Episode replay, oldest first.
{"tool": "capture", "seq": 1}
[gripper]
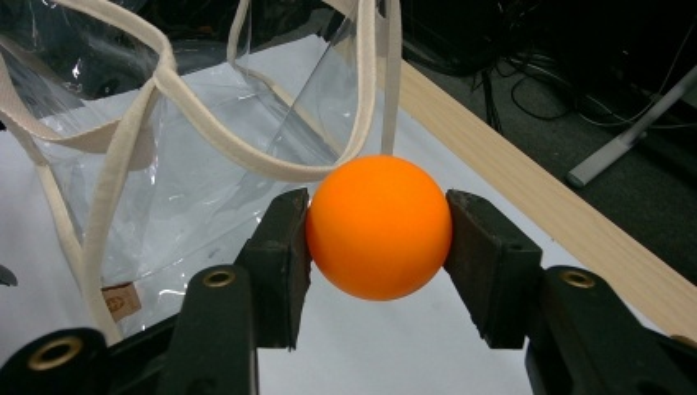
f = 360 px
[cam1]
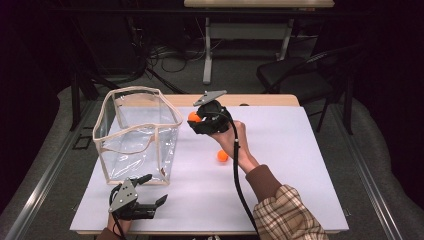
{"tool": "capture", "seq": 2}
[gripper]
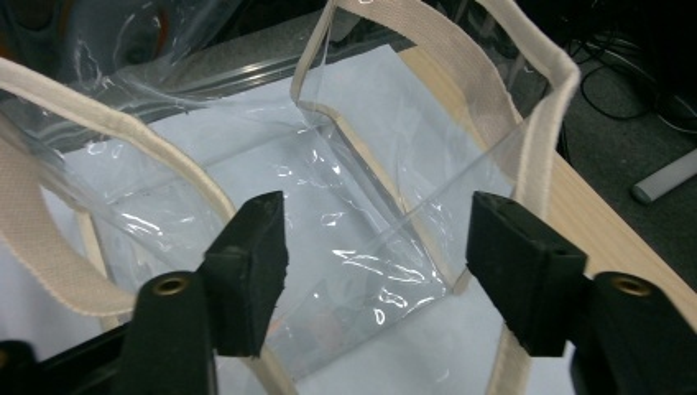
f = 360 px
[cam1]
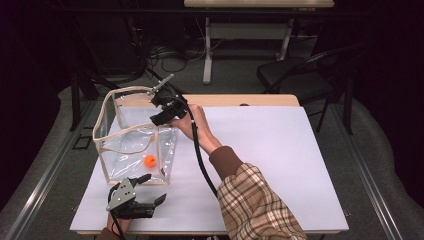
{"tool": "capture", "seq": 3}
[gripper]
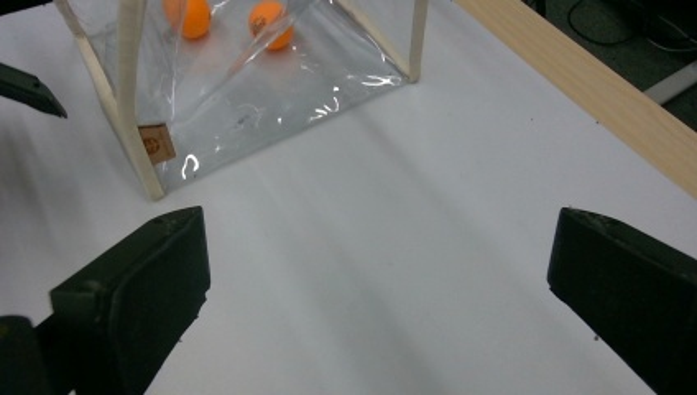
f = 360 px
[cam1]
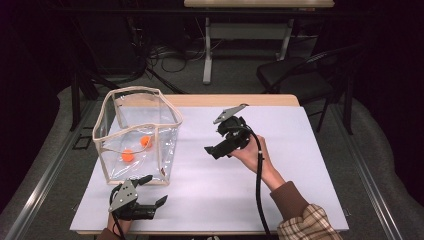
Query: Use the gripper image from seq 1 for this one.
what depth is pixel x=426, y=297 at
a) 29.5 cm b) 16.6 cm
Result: a) 29.5 cm
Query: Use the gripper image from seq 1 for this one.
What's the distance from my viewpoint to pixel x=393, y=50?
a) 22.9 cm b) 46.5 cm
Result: a) 22.9 cm
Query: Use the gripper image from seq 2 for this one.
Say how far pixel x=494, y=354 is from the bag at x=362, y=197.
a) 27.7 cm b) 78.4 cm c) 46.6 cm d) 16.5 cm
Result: d) 16.5 cm
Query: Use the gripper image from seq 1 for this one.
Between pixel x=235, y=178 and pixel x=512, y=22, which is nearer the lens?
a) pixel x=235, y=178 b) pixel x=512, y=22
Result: a) pixel x=235, y=178
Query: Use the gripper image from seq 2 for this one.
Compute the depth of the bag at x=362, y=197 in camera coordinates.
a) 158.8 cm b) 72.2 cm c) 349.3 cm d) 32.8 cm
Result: d) 32.8 cm
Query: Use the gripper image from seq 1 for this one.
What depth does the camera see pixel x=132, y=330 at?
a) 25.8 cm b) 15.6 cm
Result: a) 25.8 cm
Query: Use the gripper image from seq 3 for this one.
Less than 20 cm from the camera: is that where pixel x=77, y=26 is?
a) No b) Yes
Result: a) No
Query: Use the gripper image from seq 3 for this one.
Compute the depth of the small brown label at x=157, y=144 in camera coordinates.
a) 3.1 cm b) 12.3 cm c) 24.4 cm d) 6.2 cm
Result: c) 24.4 cm
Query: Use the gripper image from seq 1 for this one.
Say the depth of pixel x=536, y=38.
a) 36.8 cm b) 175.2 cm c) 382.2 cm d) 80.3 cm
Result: b) 175.2 cm
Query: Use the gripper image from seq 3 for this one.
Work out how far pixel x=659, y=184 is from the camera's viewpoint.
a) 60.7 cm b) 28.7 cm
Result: b) 28.7 cm
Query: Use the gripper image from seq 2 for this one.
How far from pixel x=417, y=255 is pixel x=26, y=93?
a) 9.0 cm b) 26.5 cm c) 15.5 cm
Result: b) 26.5 cm
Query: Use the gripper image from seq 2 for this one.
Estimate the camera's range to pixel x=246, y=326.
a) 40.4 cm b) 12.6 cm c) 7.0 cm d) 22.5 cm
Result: c) 7.0 cm
